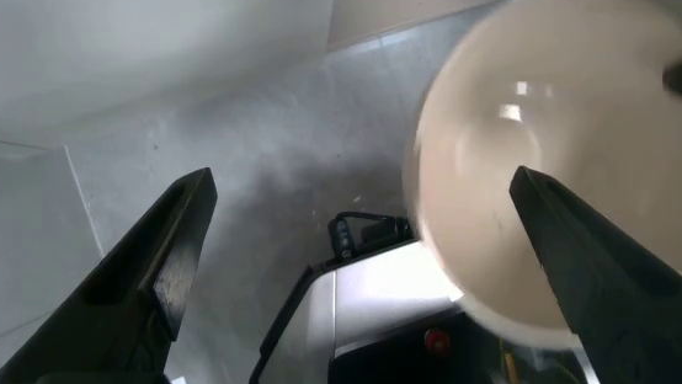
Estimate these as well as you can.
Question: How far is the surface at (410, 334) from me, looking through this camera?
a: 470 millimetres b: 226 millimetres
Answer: a: 470 millimetres

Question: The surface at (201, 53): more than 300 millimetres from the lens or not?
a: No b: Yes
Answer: b: Yes

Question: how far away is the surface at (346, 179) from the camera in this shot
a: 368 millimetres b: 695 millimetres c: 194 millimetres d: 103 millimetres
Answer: b: 695 millimetres

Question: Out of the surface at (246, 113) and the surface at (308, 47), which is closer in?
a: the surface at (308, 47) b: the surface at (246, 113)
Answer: a: the surface at (308, 47)

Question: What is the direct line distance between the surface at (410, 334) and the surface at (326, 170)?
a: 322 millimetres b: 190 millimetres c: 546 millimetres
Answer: a: 322 millimetres

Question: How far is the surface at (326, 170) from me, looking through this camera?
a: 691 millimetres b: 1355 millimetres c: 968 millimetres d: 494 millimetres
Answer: a: 691 millimetres

